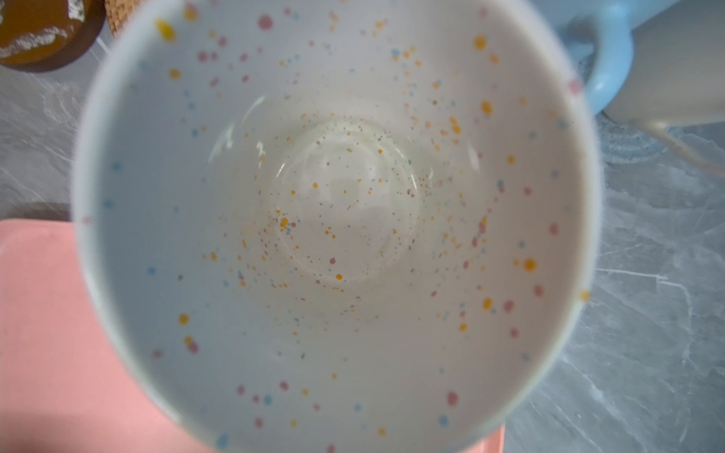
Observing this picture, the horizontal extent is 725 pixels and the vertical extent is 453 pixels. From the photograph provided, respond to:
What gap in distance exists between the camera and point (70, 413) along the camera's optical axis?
0.613 feet

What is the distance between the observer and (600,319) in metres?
0.20

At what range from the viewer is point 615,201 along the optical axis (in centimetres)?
19.8

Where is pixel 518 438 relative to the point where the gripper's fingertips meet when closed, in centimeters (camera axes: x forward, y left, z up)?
(10.6, -13.1, -11.2)

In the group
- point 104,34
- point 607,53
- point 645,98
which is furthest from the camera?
point 104,34

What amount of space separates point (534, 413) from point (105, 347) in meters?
0.33

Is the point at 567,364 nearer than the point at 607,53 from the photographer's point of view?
No

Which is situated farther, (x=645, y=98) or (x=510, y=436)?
(x=510, y=436)

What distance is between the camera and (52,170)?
7.29 inches

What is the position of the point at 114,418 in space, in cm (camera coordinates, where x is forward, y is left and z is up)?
(18.8, 17.6, -13.8)

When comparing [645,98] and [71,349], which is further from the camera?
[71,349]

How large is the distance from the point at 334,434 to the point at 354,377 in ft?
0.05

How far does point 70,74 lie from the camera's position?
0.18 m

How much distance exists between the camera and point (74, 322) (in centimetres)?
18.5

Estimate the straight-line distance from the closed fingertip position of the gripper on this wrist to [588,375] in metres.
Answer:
0.22

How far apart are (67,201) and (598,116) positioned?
39.7 cm

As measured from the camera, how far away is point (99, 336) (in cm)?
18.6

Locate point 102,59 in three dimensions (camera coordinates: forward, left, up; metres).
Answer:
(0.184, 0.182, 0.108)

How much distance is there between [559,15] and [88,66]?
0.946 feet

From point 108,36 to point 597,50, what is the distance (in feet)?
0.95

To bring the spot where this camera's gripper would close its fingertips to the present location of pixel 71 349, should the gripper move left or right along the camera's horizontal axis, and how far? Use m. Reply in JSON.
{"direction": "left", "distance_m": 0.205}

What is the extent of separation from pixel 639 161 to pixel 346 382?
0.866 feet

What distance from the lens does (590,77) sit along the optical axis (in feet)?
0.31

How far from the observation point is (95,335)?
186 mm

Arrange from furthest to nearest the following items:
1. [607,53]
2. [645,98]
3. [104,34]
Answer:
[104,34]
[645,98]
[607,53]

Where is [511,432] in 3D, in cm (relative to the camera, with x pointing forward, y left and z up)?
(20.0, -12.4, -15.7)

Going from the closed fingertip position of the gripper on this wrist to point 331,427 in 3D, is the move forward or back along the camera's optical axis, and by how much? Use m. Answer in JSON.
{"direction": "back", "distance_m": 0.040}
